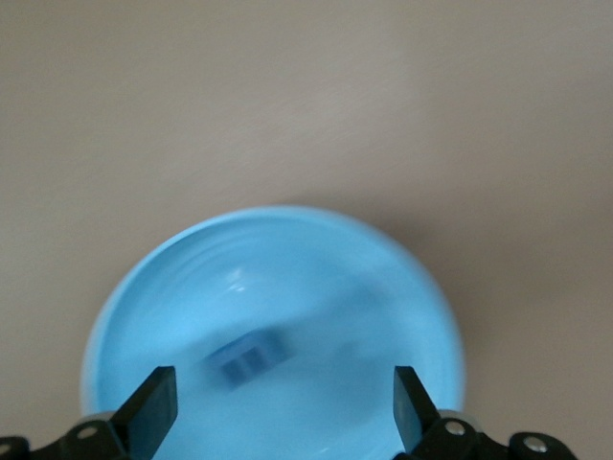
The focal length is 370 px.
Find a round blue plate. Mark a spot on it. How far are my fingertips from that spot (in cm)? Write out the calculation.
Where the fingertips would meet: pixel (286, 374), depth ≈ 16.4 cm
Round blue plate: pixel (192, 278), depth ≈ 20.4 cm
Ahead = object depth - fingertip depth = 20.4 - 16.4 = 4.0 cm
Right of the fingertips ≈ -5.4 cm
Down from the fingertips ≈ -3.8 cm
Distance = √(ahead² + right² + down²) = √(4.0² + (-5.4)² + (-3.8)²) = 7.7 cm
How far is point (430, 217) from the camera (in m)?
0.215
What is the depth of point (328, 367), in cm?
21.5
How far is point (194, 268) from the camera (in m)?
0.203
